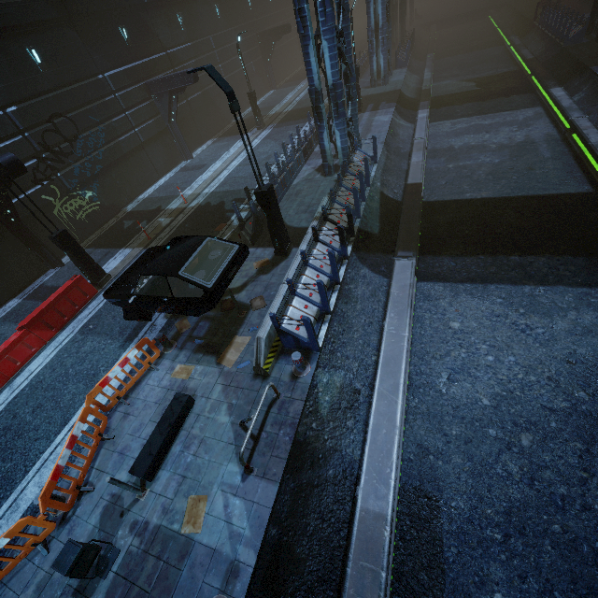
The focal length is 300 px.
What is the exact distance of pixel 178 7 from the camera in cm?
2119

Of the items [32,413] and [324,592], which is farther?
[32,413]

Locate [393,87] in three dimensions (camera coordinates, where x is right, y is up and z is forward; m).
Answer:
(7.18, 16.01, 22.62)

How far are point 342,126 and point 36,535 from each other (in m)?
15.3

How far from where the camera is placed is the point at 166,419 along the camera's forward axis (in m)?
6.76

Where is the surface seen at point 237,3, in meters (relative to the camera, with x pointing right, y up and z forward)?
(-5.60, 27.04, 27.34)

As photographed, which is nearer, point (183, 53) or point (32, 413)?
point (32, 413)

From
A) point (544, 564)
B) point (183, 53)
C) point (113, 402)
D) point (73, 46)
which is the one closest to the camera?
point (544, 564)

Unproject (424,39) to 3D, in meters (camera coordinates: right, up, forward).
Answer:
(15.75, 32.49, 37.47)

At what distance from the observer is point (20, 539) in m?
6.08

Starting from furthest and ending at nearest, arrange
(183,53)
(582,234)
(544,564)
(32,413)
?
(183,53) > (582,234) > (32,413) > (544,564)

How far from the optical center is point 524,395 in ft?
22.1

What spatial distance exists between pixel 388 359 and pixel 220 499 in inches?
184

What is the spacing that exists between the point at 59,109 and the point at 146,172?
5316 mm

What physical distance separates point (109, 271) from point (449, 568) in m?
14.7

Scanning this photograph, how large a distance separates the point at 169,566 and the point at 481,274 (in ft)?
34.7

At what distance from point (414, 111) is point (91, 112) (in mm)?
19976

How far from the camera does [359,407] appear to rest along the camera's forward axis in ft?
24.0

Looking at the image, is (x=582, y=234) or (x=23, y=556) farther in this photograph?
(x=582, y=234)

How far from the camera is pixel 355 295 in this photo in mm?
9391

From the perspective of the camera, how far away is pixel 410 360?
798cm

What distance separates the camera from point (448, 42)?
3416 centimetres

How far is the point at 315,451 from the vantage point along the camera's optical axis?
254 inches
